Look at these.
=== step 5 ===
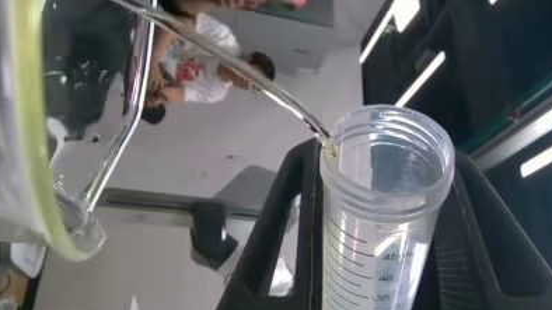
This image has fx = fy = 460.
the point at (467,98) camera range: 4.07m
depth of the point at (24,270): 1.78m
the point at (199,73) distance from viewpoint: 2.50m
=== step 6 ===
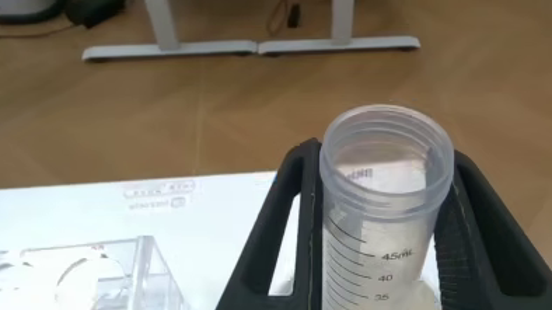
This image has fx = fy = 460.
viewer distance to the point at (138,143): 1.40m
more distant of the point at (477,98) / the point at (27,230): The point at (477,98)
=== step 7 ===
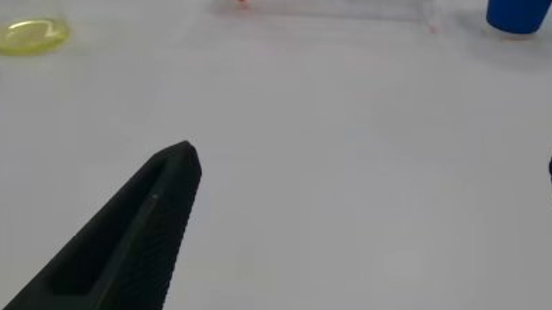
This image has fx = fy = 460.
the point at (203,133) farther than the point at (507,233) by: 0.09m
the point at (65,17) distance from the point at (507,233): 0.45m
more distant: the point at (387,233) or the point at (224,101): The point at (224,101)
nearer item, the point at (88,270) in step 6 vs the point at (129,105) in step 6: The point at (88,270) in step 6
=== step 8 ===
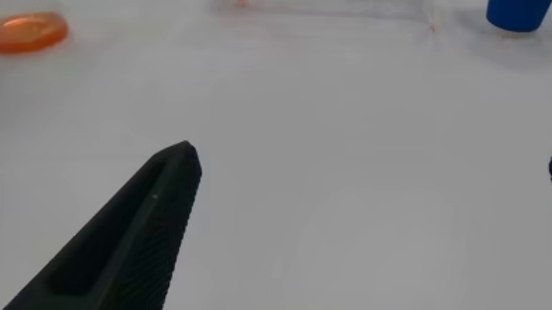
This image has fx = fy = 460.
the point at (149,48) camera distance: 0.46m
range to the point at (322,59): 0.44m
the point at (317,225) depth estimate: 0.29m
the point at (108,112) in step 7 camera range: 0.39m
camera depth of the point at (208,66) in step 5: 2.50m
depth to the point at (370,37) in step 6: 1.73m
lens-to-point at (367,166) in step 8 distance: 0.33m
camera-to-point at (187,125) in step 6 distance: 1.45m
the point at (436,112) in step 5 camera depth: 4.49m
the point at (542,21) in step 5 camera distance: 3.33m
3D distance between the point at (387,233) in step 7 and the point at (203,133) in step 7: 0.16m
